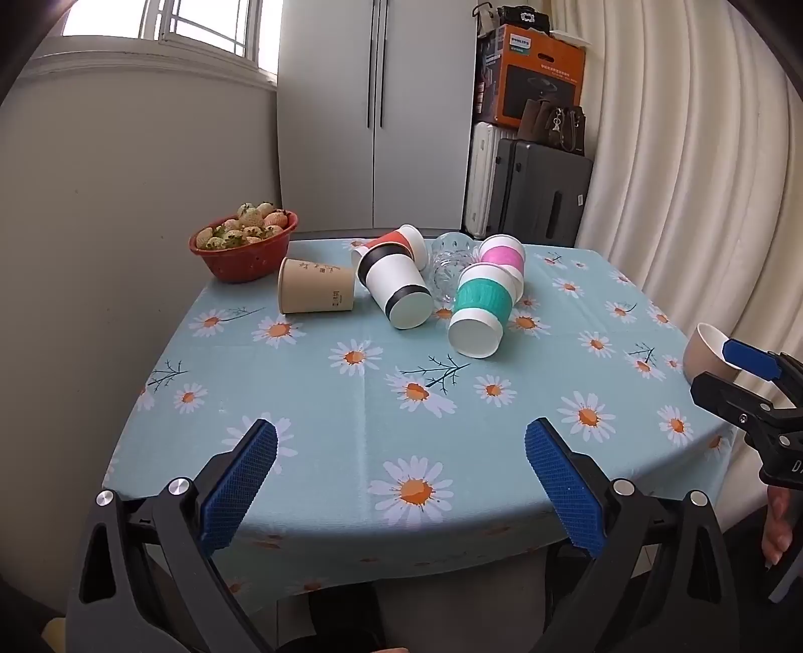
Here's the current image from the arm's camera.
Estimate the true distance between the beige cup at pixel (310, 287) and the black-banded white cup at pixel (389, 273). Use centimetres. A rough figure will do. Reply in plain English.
Straight line: 9cm.
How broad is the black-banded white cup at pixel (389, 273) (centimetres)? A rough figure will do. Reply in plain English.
The black-banded white cup at pixel (389, 273): about 6cm.
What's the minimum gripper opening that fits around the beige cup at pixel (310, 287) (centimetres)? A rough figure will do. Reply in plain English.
It measures about 6cm.
